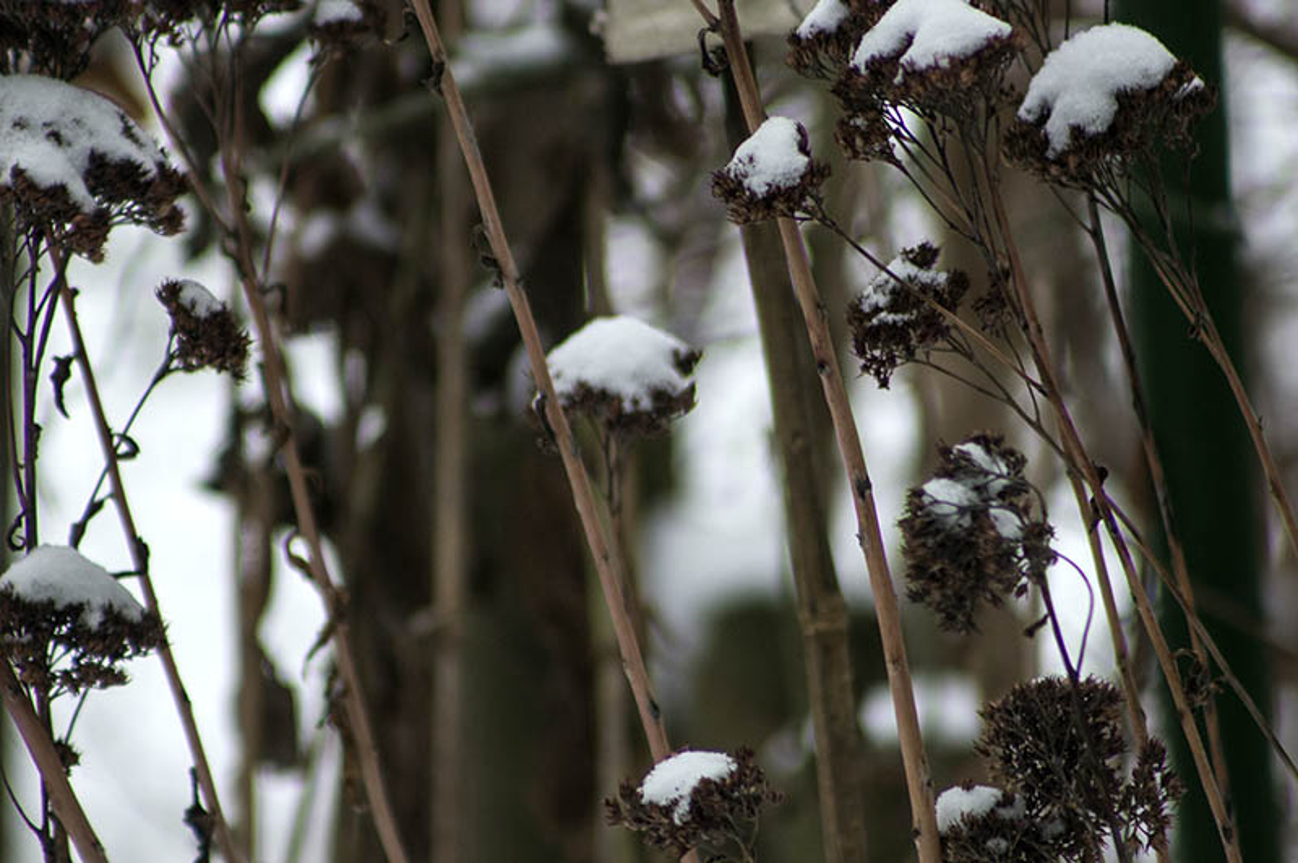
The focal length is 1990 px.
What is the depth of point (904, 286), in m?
0.631
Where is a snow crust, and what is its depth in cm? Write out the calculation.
Location: (1092, 80)
Endpoints: (1029, 122), (1154, 38)
Size in pixels = √((1154 − 1029)² + (122 − 38)²) = 151 px
Real size ≈ 4.5 cm
Distance from the camera = focal length × real size / size in pixels = 1990 × 4.5 / 151 = 59.3 cm
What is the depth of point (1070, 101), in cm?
59.0
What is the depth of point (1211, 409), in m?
0.812
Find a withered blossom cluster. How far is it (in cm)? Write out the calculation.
Location: (974, 532)
Endpoints: (953, 630), (995, 435)
Size in pixels = √((995 − 953)² + (630 − 435)²) = 199 px
Real size ≈ 6.4 cm
Distance from the camera = focal length × real size / size in pixels = 1990 × 6.4 / 199 = 64.0 cm
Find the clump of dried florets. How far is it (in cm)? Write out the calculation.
Location: (1105, 106)
Endpoints: (1006, 146), (1193, 72)
Size in pixels = √((1193 − 1006)² + (146 − 72)²) = 201 px
Real size ≈ 6.0 cm
Distance from the camera = focal length × real size / size in pixels = 1990 × 6.0 / 201 = 59.4 cm
